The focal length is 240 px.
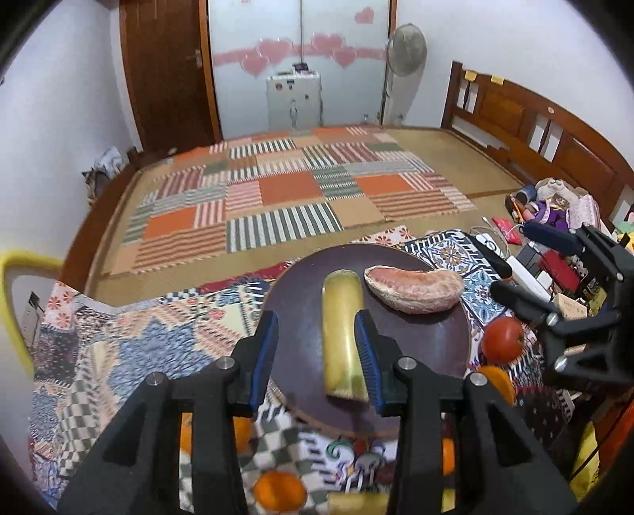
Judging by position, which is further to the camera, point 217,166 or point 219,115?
point 219,115

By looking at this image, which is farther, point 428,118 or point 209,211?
point 428,118

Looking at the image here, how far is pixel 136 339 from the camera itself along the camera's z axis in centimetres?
20.7

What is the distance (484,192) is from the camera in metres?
0.781

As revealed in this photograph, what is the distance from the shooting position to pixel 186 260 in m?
0.534

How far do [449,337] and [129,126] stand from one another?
2.920 meters

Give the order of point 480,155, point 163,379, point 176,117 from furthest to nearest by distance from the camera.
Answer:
point 176,117 > point 480,155 > point 163,379

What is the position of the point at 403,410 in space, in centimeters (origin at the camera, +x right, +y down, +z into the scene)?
(2.5, 4.6, 5.9)

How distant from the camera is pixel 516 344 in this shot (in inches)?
6.15

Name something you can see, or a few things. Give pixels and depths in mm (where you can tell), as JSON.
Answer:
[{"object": "dark brown wooden door", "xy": [166, 71]}, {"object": "small white cabinet", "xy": [293, 101], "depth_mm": 1369}, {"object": "white pedestal fan", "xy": [406, 52]}, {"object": "woven straw mat", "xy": [467, 166], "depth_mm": 929}, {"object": "curved slatted headboard", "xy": [526, 123]}]

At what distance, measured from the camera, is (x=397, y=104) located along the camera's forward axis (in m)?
1.704

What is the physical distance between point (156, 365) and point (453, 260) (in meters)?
0.369

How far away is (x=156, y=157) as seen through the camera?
2003 millimetres

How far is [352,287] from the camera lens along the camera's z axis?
0.206 metres

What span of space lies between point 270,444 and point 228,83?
2.041m

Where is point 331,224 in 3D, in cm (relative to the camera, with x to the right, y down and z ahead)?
(3.3, -7.8, 61.4)

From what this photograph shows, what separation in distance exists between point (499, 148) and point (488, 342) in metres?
1.361

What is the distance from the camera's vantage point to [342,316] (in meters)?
0.186
